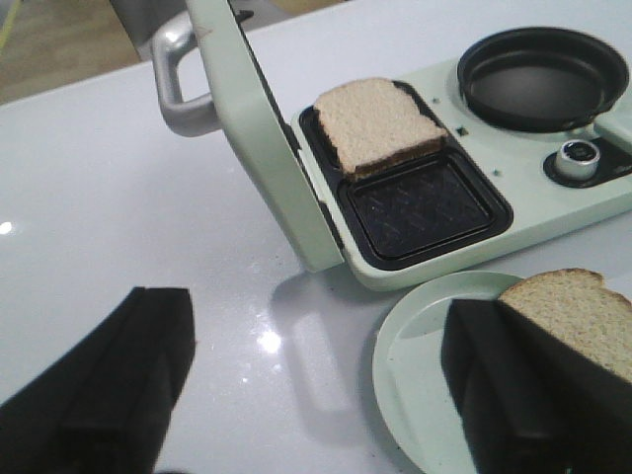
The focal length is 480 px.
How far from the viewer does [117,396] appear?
0.243ft

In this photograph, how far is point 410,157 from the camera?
474 mm

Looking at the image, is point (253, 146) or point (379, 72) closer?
point (253, 146)

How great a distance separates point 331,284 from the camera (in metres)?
0.468

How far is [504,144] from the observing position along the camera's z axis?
1.549 feet

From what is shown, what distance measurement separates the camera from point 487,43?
556mm

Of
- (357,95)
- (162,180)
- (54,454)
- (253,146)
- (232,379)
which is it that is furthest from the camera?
(162,180)

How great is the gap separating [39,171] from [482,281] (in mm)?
585

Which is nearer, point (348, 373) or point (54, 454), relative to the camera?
point (54, 454)

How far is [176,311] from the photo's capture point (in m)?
0.098

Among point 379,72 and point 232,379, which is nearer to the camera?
point 232,379

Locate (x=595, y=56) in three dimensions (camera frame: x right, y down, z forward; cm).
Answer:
(29.9, -17.0, 52.4)

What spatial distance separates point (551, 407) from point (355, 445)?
329mm

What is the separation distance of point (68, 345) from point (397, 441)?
323 mm

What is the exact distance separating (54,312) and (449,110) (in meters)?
0.462

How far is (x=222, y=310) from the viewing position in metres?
0.469

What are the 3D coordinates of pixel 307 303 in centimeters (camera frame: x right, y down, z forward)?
(-0.9, 8.4, 45.8)

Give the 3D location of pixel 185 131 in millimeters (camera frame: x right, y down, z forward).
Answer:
(-86, -54, 315)

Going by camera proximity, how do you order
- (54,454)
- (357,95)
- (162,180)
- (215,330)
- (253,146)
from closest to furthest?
1. (54,454)
2. (253,146)
3. (215,330)
4. (357,95)
5. (162,180)

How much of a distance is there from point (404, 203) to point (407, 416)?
18.2 centimetres

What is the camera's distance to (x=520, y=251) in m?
0.458

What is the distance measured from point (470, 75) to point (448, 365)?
0.498m

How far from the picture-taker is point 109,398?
0.073 m
